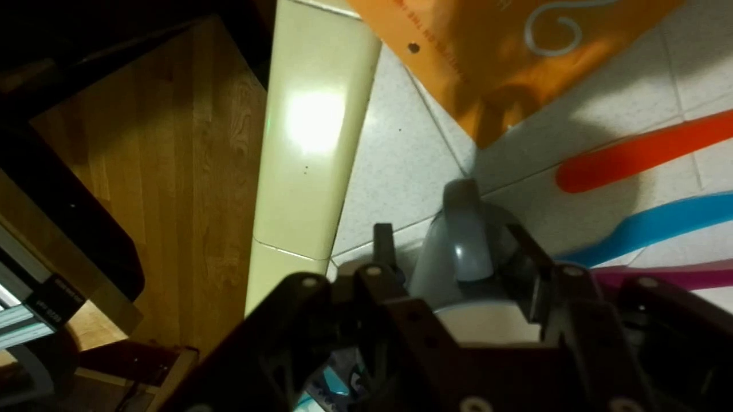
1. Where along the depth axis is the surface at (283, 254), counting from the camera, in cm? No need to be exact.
29 cm.
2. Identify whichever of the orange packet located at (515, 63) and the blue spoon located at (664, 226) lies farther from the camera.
The blue spoon.
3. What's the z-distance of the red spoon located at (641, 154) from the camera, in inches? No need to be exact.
9 in.
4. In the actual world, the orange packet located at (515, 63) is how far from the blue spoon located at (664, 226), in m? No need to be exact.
0.14 m.
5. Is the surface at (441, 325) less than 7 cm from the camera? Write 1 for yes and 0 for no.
0
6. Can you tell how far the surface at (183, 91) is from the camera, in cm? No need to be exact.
123 cm.
